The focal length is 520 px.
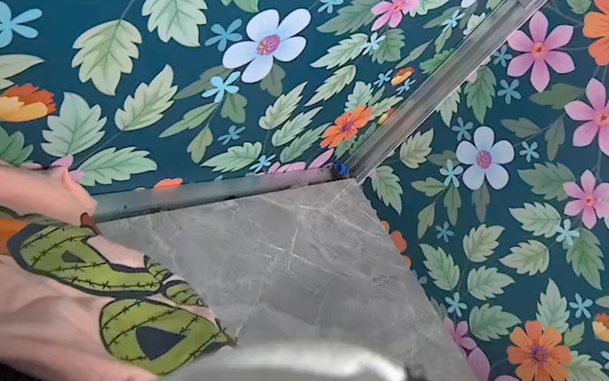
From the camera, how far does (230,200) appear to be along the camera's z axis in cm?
60.3

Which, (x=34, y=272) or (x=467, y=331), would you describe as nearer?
(x=34, y=272)

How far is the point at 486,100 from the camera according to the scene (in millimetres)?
712

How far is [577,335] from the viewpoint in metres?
0.670

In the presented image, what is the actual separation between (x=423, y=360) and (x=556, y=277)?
21.3 cm

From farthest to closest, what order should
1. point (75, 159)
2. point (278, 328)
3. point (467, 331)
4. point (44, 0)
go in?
point (467, 331)
point (278, 328)
point (75, 159)
point (44, 0)

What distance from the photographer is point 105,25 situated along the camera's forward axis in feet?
1.210

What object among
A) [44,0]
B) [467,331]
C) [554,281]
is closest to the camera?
[44,0]

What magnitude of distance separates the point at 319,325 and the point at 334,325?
0.022 meters

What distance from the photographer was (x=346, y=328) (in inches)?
23.74

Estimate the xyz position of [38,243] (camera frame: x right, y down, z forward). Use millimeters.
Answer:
(-152, 25, 353)

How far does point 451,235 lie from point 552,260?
0.503ft

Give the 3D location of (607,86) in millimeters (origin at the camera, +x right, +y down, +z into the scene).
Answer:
(398, -125, 602)

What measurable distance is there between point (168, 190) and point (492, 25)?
0.454 metres

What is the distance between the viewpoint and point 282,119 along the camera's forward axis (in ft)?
1.995

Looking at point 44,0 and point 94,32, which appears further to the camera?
point 94,32

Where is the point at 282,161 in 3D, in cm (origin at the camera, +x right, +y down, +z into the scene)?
(-2.3, -3.9, 69.8)

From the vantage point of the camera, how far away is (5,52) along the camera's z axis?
350mm

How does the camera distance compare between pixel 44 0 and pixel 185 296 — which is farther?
pixel 185 296

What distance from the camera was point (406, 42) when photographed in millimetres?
610

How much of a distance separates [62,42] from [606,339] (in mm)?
681

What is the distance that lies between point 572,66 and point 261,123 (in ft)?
1.365

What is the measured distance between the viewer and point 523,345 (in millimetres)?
721
